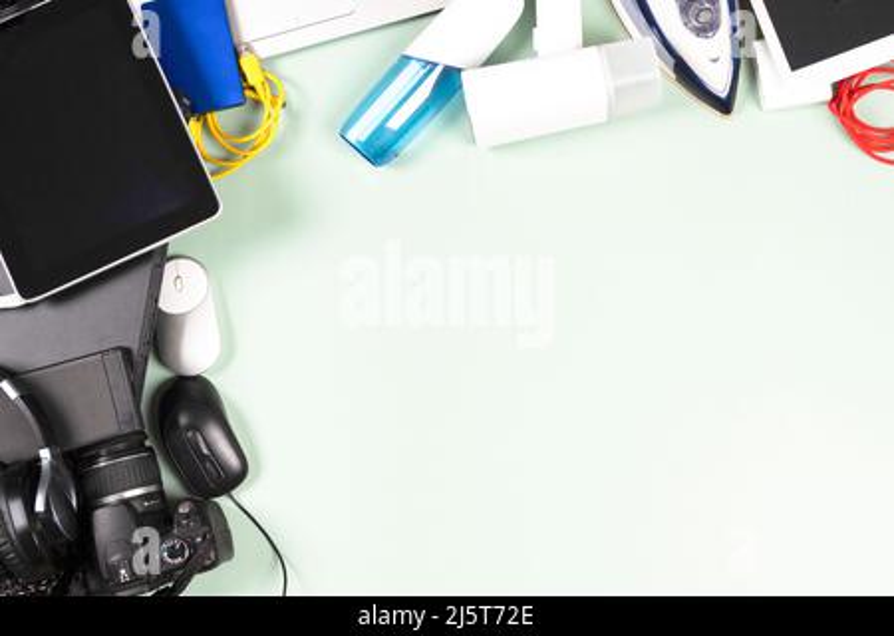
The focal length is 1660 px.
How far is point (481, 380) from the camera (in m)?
1.49
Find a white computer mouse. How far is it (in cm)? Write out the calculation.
Position in the image: (187, 318)
Endpoints: (183, 257), (191, 376)
Apparent span = √((191 - 183)² + (376 - 257)²) = 119 px
Actual span ≈ 10.5 cm
Distance = focal length · actual span / apparent span = 1660 · 10.5 / 119 = 146.5 cm
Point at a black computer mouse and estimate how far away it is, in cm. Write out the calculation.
Position in the image: (201, 438)
Endpoints: (177, 378), (223, 493)
Apparent span = √((223 - 177)² + (493 - 378)²) = 124 px
Actual span ≈ 10.8 cm
Distance = focal length · actual span / apparent span = 1660 · 10.8 / 124 = 144.6 cm
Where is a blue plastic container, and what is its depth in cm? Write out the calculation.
Position in the image: (400, 108)
Endpoints: (354, 148), (449, 66)
Apparent span = √((449 - 354)² + (148 - 66)²) = 125 px
Actual span ≈ 11.1 cm
Distance = focal length · actual span / apparent span = 1660 · 11.1 / 125 = 147.4 cm
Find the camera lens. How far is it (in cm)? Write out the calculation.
Position in the image: (120, 474)
Endpoints: (80, 474), (159, 472)
Apparent span = √((159 - 80)² + (474 - 472)²) = 79 px
Actual span ≈ 6.7 cm
Distance = focal length · actual span / apparent span = 1660 · 6.7 / 79 = 140.8 cm
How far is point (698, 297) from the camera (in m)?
1.50
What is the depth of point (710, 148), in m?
1.50
